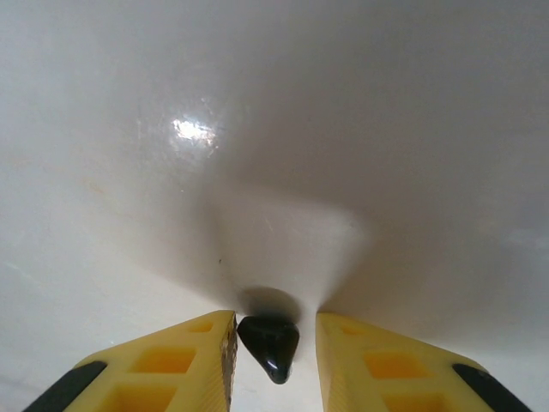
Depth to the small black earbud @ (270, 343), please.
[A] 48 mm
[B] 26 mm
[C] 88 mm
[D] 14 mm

C

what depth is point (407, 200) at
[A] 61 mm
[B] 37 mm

A

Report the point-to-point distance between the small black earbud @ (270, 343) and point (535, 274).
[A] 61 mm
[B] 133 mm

A

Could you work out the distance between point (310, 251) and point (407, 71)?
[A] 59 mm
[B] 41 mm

B

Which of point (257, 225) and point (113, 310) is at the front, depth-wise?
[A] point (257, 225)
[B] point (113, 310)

A

